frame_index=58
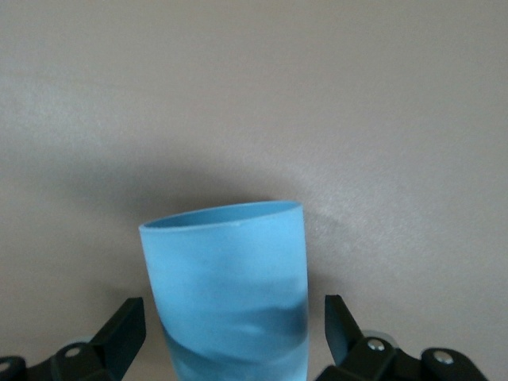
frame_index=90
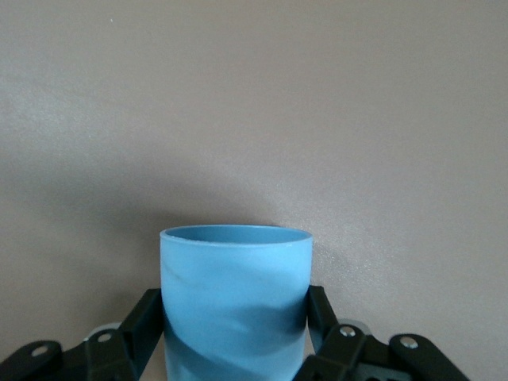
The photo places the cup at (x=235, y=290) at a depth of 12.3 centimeters.
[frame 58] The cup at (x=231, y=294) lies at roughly 12.2 centimeters from the camera.
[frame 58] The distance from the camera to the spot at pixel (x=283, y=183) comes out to 18.6 centimeters.
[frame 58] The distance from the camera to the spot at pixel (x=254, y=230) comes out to 12.1 centimeters.
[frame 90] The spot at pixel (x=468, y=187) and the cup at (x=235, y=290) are 17.4 centimeters apart.
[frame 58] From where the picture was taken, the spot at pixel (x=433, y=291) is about 18.1 centimeters away.
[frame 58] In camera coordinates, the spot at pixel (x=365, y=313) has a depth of 18.2 centimeters.
